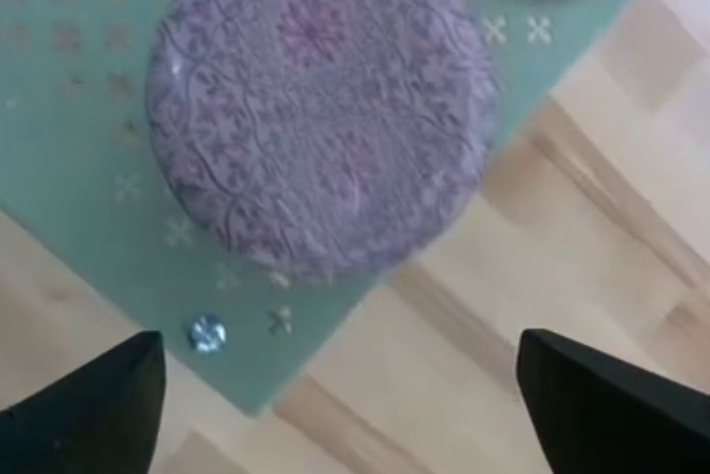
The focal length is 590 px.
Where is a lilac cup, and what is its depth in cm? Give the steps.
Location: (316, 104)
Edges: (146, 110), (496, 110)
Size in the image = 496 - 146 = 350 px
Real size ~ 6.1 cm
Distance from the camera = focal length * real size / size in the image = 590 * 6.1 / 350 = 10.3 cm
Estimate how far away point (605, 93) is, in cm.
28.8
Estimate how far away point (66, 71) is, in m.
0.132
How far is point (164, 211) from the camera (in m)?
0.137
